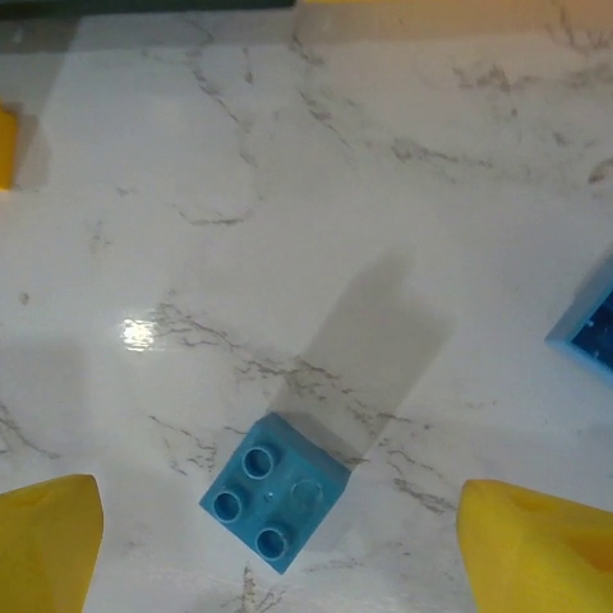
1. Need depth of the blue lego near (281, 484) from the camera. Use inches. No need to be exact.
6 in
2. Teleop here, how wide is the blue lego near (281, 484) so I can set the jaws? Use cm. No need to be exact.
3 cm
